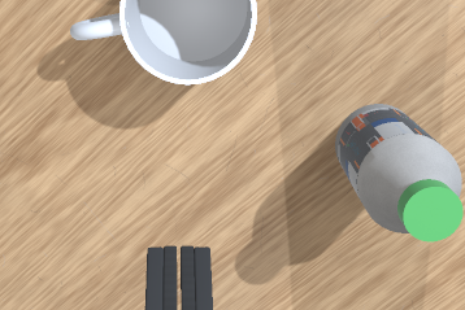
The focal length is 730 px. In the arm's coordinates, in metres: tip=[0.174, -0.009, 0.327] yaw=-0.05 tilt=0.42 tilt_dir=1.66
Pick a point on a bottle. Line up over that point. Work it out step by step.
Bottle: at (400, 173)
Going straight down, the gripper lands at: (210, 45)
Error right in the image ≈ 0.105 m
Error up in the image ≈ -0.054 m
Image right, in the arm's axes = (cos(yaw), sin(yaw)) = (cos(-0.05), sin(-0.05)) = (0.999, -0.050)
Image up, in the arm's axes = (-sin(yaw), cos(yaw)) = (0.050, 0.999)
Move = error right × image right + error up × image up = 0.105 × (0.999, -0.050) + (-0.054) × (0.050, 0.999) = (0.102, -0.059) m
New position = tip + move = (0.174, -0.009) + (0.102, -0.059) = (0.276, -0.068) m
Distance to move = √(0.102² + (-0.059)²) = 0.118 m
Lined up before the move (within 0.02 m)? 0.118 ≥ 0.02, so no
